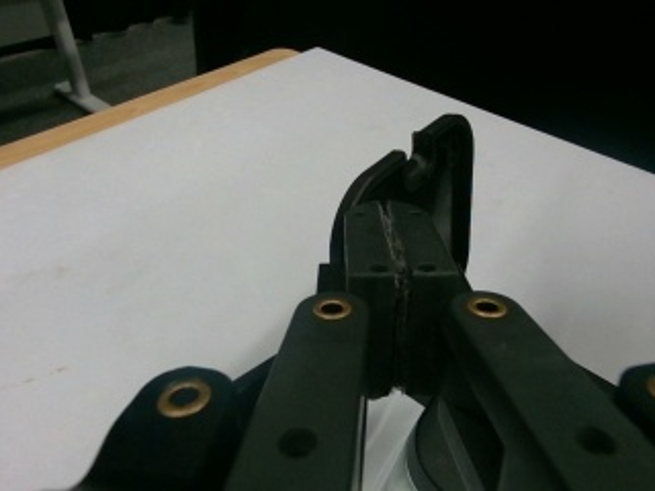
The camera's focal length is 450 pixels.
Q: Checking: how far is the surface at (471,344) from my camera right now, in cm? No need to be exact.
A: Looks like 7 centimeters.
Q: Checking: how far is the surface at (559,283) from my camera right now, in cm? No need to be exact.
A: Looks like 31 centimeters.
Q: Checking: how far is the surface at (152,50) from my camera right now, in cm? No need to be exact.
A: Looks like 199 centimeters.
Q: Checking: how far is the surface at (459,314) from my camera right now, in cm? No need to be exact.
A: Looks like 7 centimeters.
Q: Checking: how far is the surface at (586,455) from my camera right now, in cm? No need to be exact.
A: Looks like 5 centimeters.
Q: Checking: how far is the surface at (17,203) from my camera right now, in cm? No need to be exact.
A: Looks like 32 centimeters.
